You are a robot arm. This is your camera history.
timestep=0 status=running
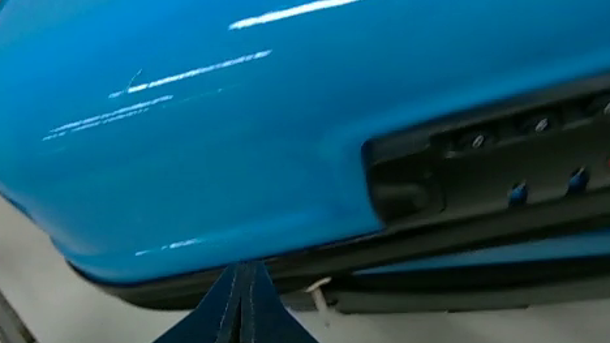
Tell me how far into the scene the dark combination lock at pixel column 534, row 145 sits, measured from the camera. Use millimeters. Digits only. 154
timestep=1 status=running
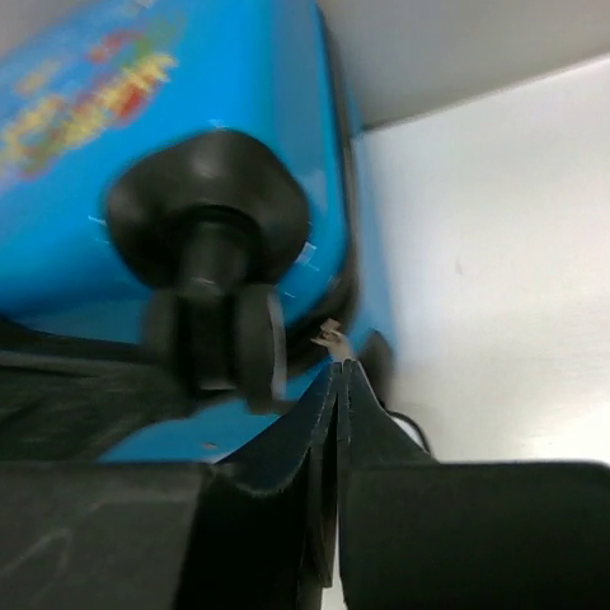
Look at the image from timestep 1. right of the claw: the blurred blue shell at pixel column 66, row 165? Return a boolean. false
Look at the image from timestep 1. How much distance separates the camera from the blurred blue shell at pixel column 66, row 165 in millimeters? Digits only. 254
